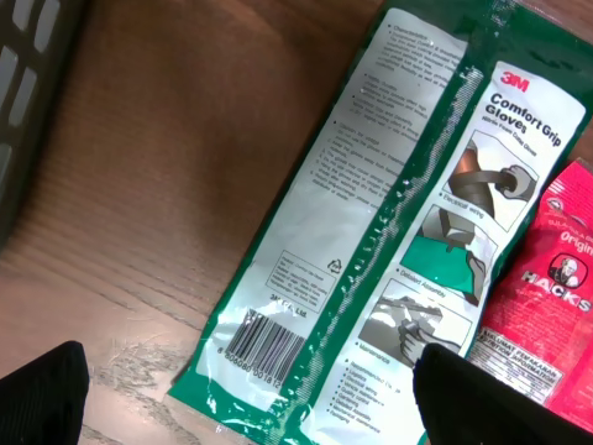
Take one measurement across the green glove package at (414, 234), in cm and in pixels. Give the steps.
Actual size ≈ 12.8 cm
Endpoints: (295, 171), (495, 278)
Apparent size = √((495 − 295)² + (278 − 171)²) = 227 px
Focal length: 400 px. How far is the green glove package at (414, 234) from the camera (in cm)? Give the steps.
Distance from the camera = focal length × actual size / apparent size = 400 × 12.8 / 227 = 22.6 cm
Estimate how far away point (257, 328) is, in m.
0.226
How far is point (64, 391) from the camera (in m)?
0.087
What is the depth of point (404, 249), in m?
0.225
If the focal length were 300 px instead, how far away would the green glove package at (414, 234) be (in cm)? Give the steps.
Distance from the camera = focal length × actual size / apparent size = 300 × 12.8 / 227 = 16.9 cm
